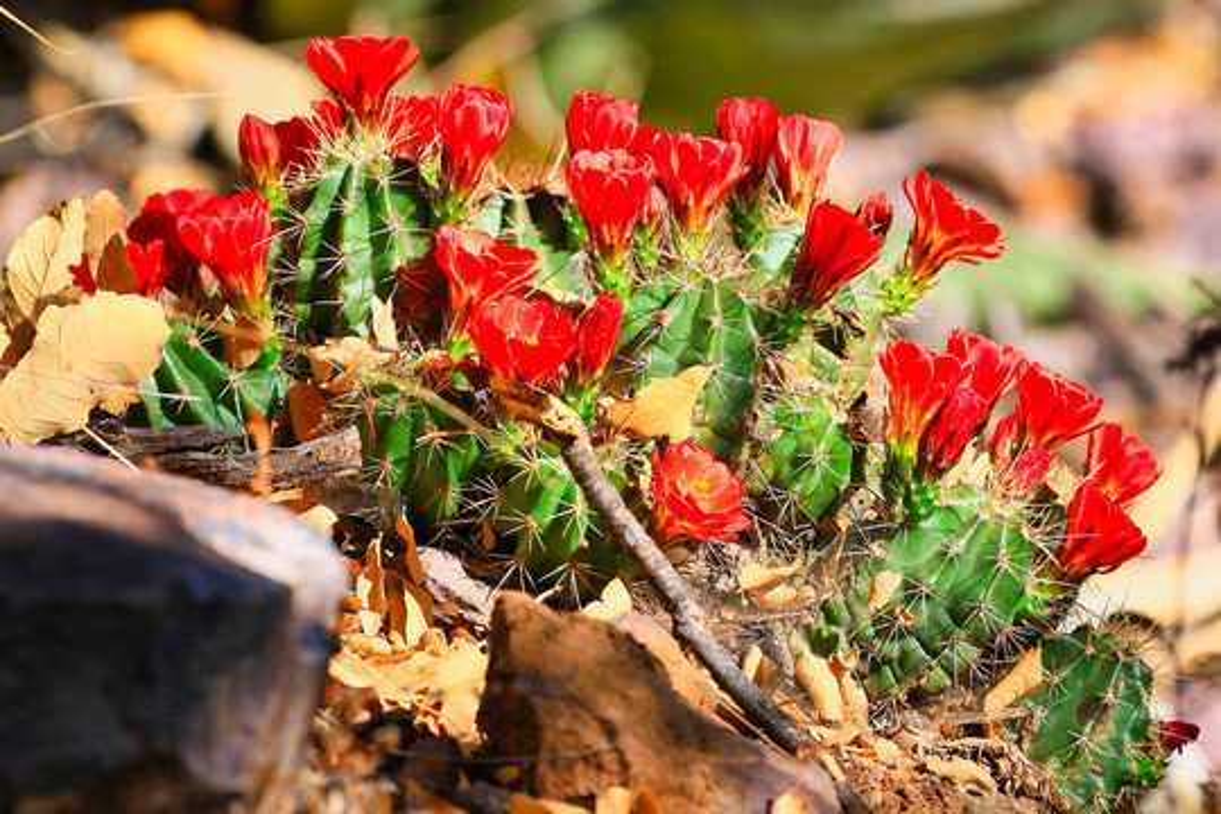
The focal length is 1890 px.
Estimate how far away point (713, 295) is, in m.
0.718
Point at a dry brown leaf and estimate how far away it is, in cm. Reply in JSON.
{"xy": [659, 408], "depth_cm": 69.1}
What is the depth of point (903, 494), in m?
0.727
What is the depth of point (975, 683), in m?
0.741
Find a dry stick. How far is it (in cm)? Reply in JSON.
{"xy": [645, 555], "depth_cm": 64.1}
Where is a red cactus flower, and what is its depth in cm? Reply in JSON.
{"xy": [234, 245], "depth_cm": 69.8}
